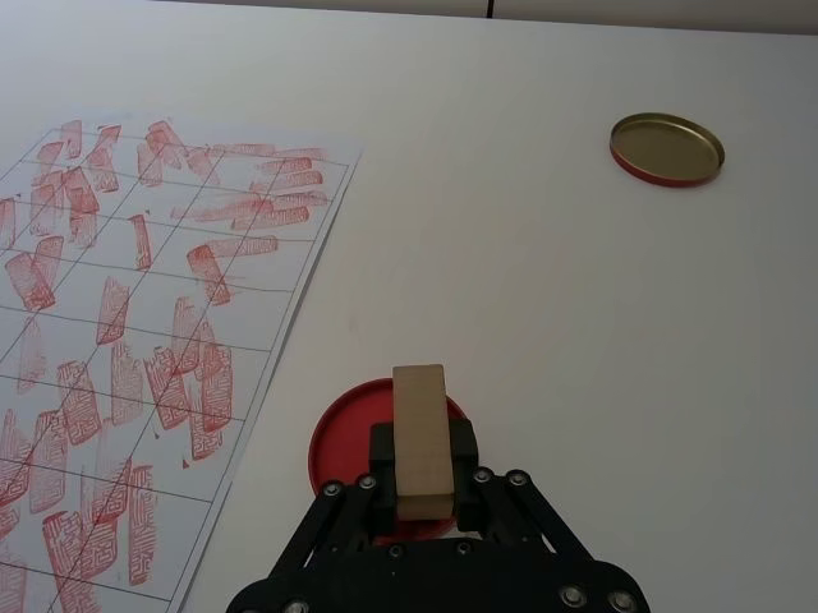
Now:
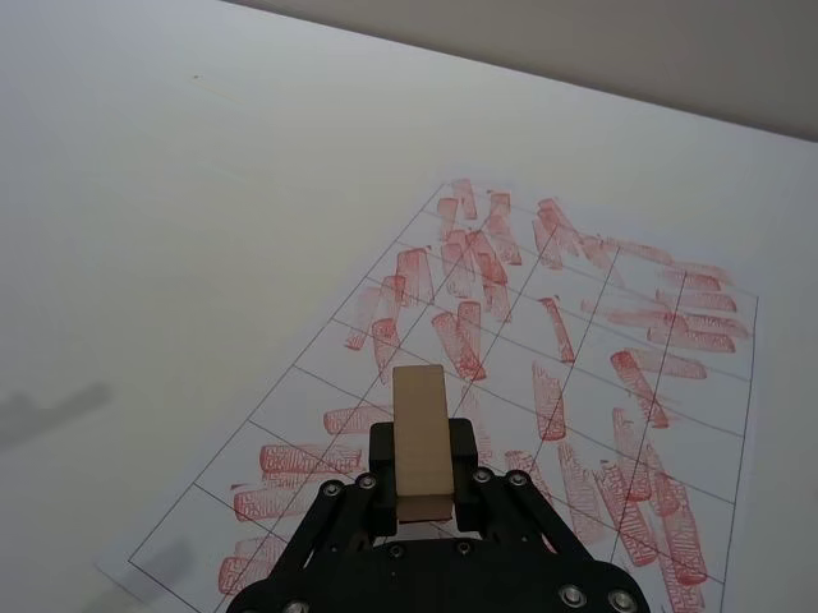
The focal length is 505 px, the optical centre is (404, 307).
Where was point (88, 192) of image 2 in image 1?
out of view
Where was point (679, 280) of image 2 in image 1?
[276, 168]
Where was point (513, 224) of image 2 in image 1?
[117, 153]
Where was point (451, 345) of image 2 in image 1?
[24, 281]
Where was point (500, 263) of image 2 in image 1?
[93, 194]
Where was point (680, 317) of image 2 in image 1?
[268, 201]
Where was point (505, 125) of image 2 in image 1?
[134, 60]
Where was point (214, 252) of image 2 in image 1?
out of view
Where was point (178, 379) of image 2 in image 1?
out of view
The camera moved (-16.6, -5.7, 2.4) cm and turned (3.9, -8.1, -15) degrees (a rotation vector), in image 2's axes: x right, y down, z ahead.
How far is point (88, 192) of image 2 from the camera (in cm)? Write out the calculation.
Match in image 1: out of view, so can't triangulate
Estimated depth ~ 30.7 cm
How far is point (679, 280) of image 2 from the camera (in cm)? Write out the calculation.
Match in image 1: (276, 168)
Lens distortion: small
Corrected for the turn = (276, 168) rotated by (-3.9, 8.1, 15) degrees = (385, 188)
Parallax in x = 385 - 679 = -294 px
Pixels from centre = 385 - 404 = -19 px
Depth = (focal length * move right - pixels from centre * move ahead) / parallax = (505 * (-16.6) - (-19) * 2.4) / (-294) = (-8383 - (-45.6)) / (-294) = -8337.4 / (-294) = 28.4 cm
